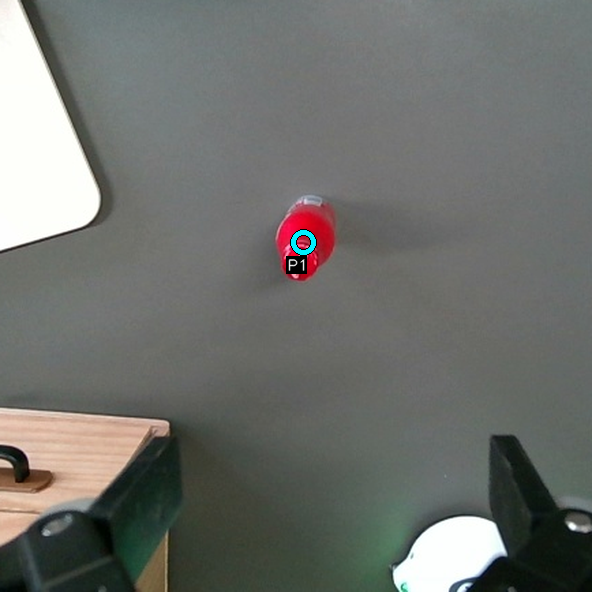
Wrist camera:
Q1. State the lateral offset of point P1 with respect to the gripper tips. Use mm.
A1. Left 39 millimeters.

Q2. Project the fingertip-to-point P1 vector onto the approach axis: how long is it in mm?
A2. 281 millimeters.

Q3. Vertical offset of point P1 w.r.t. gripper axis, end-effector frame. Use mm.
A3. Up 37 millimeters.

